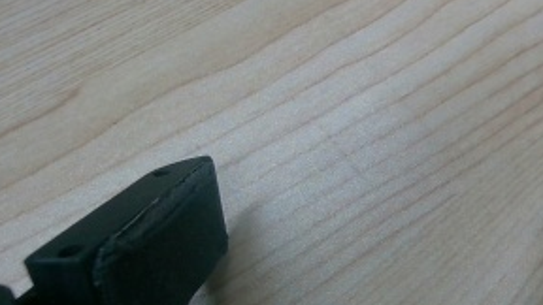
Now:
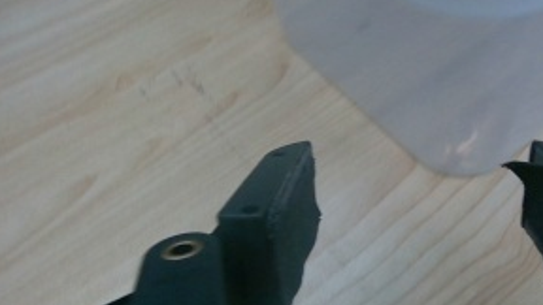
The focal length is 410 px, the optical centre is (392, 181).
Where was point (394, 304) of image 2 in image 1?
[420, 88]
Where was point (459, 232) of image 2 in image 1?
[516, 7]
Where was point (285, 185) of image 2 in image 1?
on the gripper
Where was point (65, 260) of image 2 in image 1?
out of view
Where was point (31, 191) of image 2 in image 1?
out of view
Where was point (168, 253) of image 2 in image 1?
on the gripper
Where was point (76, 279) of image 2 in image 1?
out of view
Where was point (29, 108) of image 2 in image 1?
out of view
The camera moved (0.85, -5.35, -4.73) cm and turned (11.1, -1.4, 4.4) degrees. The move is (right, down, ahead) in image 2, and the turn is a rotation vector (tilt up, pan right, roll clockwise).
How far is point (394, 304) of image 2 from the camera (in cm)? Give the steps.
Match in image 1: (420, 88)
Lens distortion: small
Corrected for the turn = (420, 88) rotated by (-11.1, 1.4, -4.4) degrees = (425, 167)
Parallax in y = 167 - 304 = -137 px
Pixels from centre = 167 - 181 = -14 px
Depth = (focal length × move down - pixels from centre × move ahead) / parallax = (410 × (-5.35) - (-14) × (-4.73)) / (-137) = (-2193.5 - 66.22) / (-137) = -2259.72 / (-137) = 16.5 cm
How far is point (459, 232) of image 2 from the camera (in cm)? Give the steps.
Match in image 1: (516, 7)
Lens distortion: small
Corrected for the turn = (516, 7) rotated by (-11.1, 1.4, -4.4) degrees = (509, 85)
Parallax in y = 85 - 232 = -147 px
Pixels from centre = 85 - 181 = -96 px
Depth = (focal length × move down - pixels from centre × move ahead) / parallax = (410 × (-5.35) - (-96) × (-4.73)) / (-147) = (-2193.5 - 454.08) / (-147) = -2647.58 / (-147) = 18.0 cm
